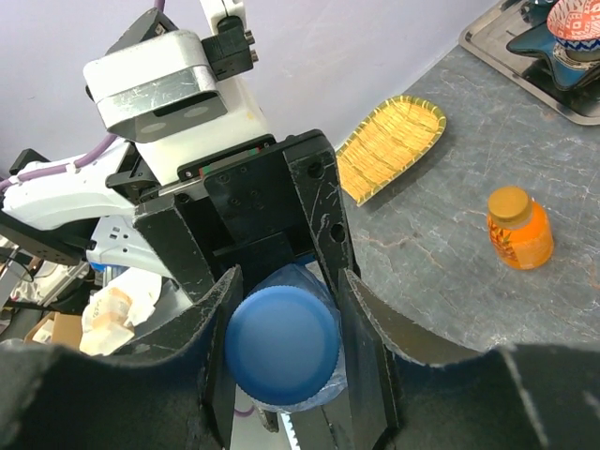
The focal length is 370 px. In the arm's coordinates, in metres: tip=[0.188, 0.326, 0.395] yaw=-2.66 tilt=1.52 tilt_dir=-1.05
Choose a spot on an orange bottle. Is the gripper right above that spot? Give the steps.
Orange bottle: at (518, 230)
Going straight down, the gripper lands at: (491, 414)
Error right in the picture ≈ 0.093 m
Error up in the picture ≈ 0.154 m
Picture right, in the arm's axes = (cos(yaw), sin(yaw)) = (cos(-2.66), sin(-2.66)) = (-0.886, -0.463)
Picture up, in the arm's axes = (-sin(yaw), cos(yaw)) = (0.463, -0.886)
Move = error right × picture right + error up × picture up = 0.093 × (-0.886, -0.463) + 0.154 × (0.463, -0.886) = (-0.011, -0.180) m
New position = tip + move = (0.188, 0.326) + (-0.011, -0.180) = (0.177, 0.146) m
Length of the move = √((-0.011)² + (-0.180)²) = 0.180 m
Lined up (within 0.02 m)? 0.180 ≥ 0.02, so no
